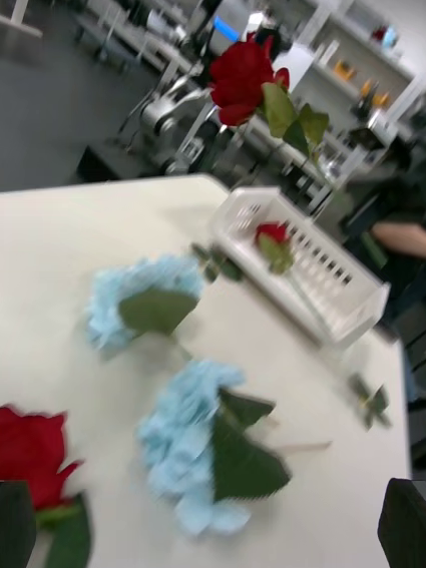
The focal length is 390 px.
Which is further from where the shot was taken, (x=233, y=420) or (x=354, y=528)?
(x=354, y=528)

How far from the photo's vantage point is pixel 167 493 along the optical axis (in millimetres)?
354

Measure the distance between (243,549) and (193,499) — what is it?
8.2cm

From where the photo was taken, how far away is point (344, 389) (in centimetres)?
69.5

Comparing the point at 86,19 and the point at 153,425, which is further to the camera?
the point at 86,19

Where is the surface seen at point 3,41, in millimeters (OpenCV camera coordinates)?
(-1758, -2040, 3317)

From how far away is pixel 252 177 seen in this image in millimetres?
3988

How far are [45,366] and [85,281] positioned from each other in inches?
5.95

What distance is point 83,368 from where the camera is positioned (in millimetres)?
406

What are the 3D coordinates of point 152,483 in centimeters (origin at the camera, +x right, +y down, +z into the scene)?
(-5.3, 17.7, 34.2)

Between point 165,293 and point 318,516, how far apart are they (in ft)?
1.015

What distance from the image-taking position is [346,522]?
1.506 feet

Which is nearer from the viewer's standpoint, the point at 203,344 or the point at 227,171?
the point at 203,344

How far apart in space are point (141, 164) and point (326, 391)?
7.065ft

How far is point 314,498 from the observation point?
1.501 ft

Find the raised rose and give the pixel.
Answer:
(243, 72)

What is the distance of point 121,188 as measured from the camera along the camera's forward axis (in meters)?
0.768

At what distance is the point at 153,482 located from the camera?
34.2cm
